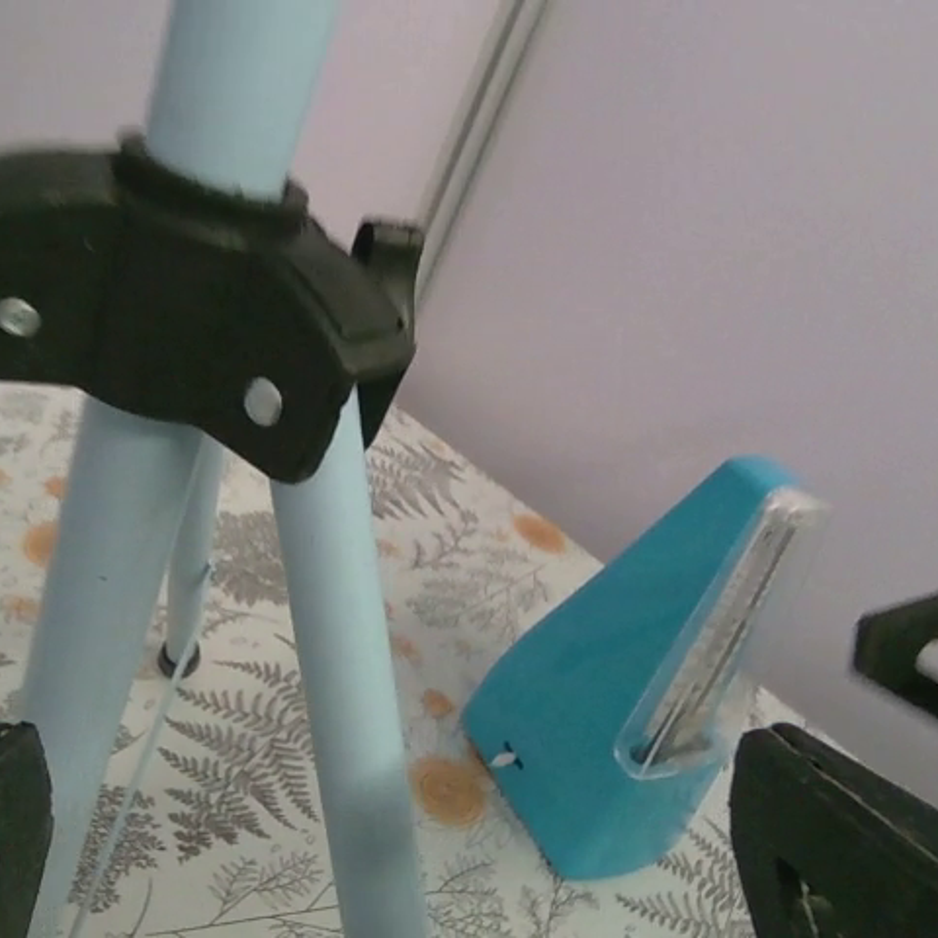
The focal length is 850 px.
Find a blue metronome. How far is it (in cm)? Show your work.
Position in the image: (606, 712)
Edges: (516, 813), (804, 557)
Span in pixels = sqrt((804 - 516)^2 + (813 - 557)^2) = 385 px
Physical span ≈ 18.1 cm
Depth = focal length * physical span / span in pixels = 850 * 18.1 / 385 = 40.0 cm
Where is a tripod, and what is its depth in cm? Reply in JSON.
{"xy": [139, 278], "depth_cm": 10.4}
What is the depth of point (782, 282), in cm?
60.6
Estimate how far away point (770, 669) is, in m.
0.65
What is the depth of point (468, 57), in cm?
69.2
